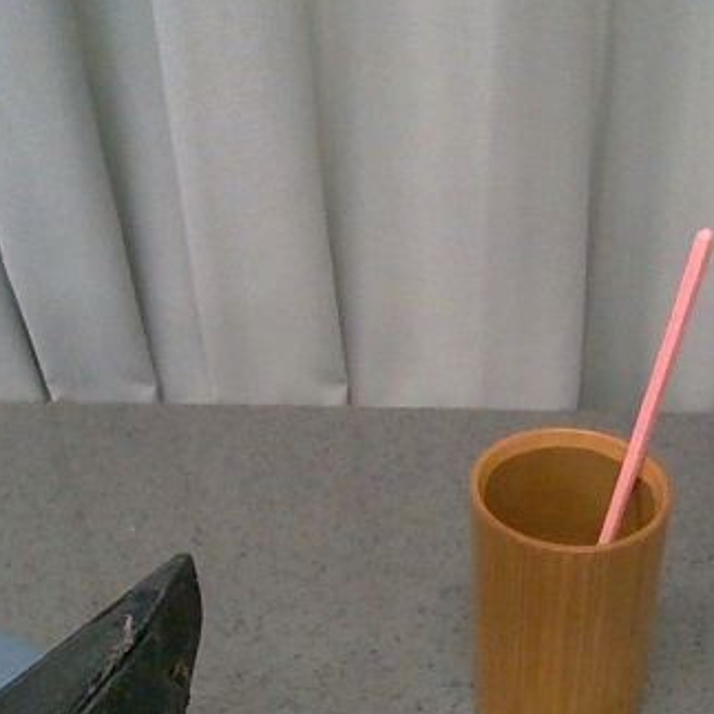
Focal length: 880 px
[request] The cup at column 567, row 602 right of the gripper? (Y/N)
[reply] Y
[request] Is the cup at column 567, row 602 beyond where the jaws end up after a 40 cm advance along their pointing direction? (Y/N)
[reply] N
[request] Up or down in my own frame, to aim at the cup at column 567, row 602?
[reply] down
